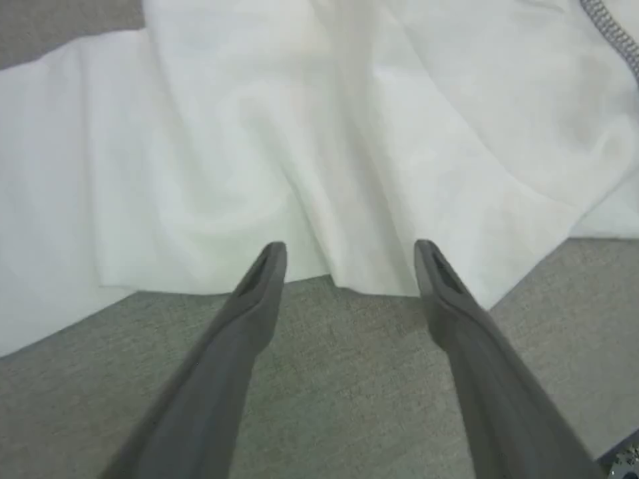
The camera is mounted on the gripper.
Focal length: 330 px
<question>quick check: point (540, 153) or point (128, 102) closer to cam?</question>
<answer>point (128, 102)</answer>
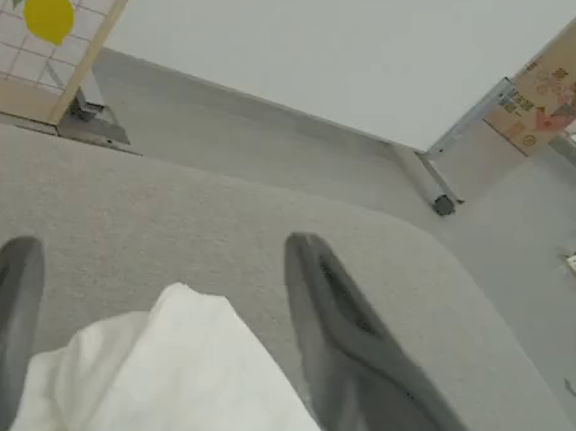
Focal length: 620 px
<question>quick check: point (119, 99) or point (185, 185) closer to cam?</question>
<answer>point (185, 185)</answer>
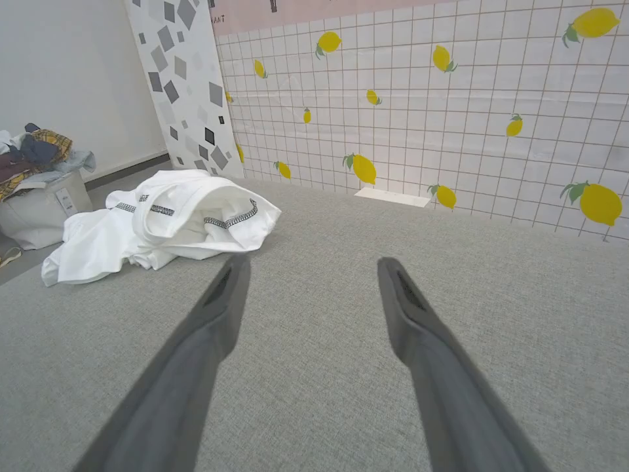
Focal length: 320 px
<question>quick check: point (236, 190) or point (321, 188) closer to cam?</question>
<answer>point (236, 190)</answer>
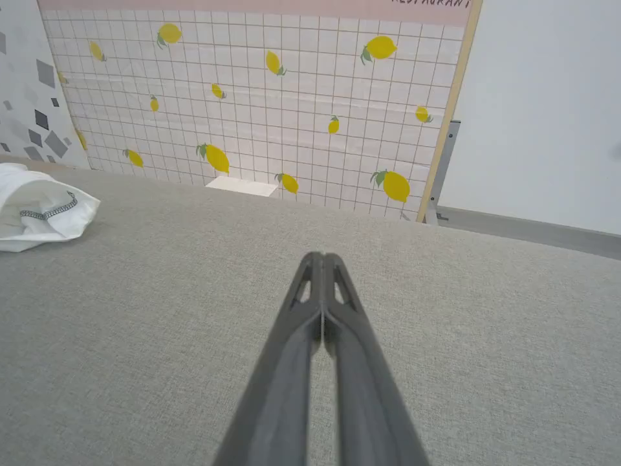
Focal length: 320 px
<question>quick check: point (406, 336) or point (99, 103) closer to cam?</question>
<answer>point (406, 336)</answer>
